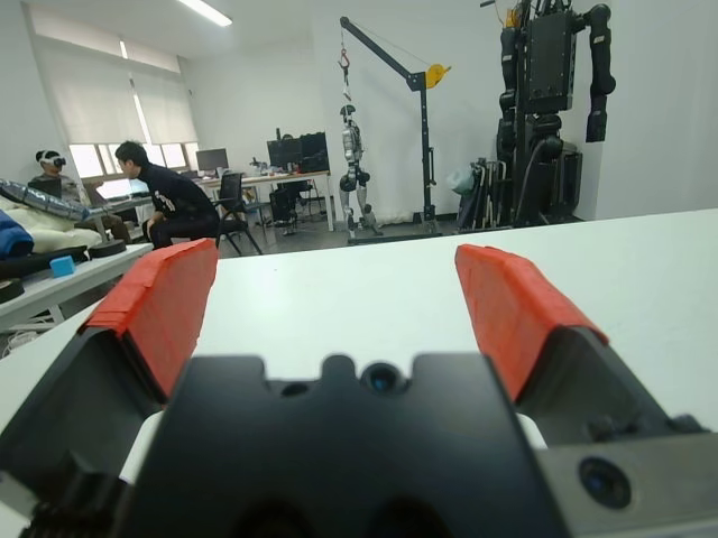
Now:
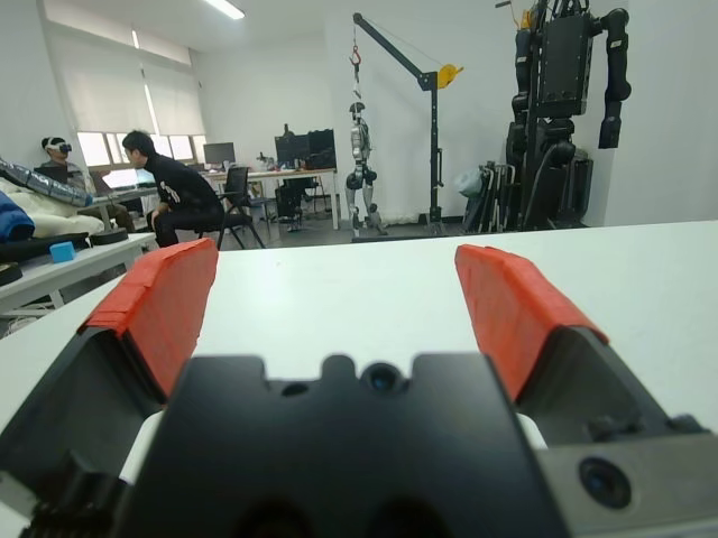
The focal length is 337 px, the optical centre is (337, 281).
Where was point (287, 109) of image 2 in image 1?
[277, 111]
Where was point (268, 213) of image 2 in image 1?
[264, 218]
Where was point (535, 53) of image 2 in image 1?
[520, 51]
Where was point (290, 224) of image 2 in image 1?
[285, 228]
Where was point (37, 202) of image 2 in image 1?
[35, 217]
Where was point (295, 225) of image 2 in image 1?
[291, 229]
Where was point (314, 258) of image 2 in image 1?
[311, 262]
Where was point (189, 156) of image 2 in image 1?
[181, 164]
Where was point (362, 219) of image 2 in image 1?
[357, 220]
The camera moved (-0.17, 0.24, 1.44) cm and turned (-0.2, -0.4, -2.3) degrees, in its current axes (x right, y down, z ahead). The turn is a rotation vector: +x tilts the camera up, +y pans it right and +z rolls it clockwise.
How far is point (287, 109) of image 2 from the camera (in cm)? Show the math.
In image 1: (277, 111)
Lens distortion: small
Without the rotation = (277, 111) rotated by (0.2, 0.4, 2.3) degrees = (286, 107)
Parallax in y = 107 − 109 = -2 px, too small to triangulate
Depth by eye ≈ 404.4 cm
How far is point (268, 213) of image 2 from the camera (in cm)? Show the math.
In image 1: (264, 218)
Lens distortion: small
Without the rotation = (264, 218) rotated by (0.2, 0.4, 2.3) degrees = (269, 214)
Parallax in x = 269 − 268 = 1 px, too small to triangulate
Depth by eye ≈ 386.4 cm
